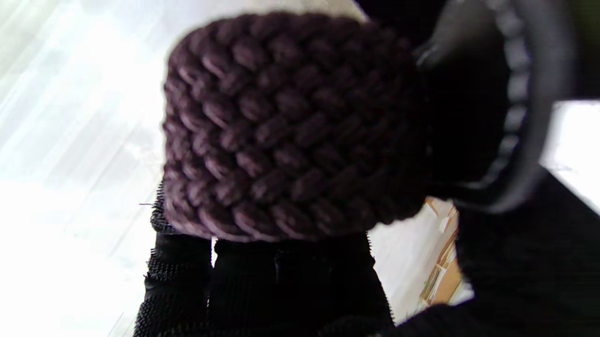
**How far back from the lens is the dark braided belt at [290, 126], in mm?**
Estimated at 61 mm.

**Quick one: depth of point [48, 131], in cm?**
Close to 30.9 cm.

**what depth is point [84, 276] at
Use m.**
It's about 0.350 m away.

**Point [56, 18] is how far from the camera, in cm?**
I'd estimate 29.3 cm.

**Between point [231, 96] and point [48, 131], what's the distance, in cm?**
Around 37.8 cm, point to point.

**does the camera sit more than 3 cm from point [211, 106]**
Yes

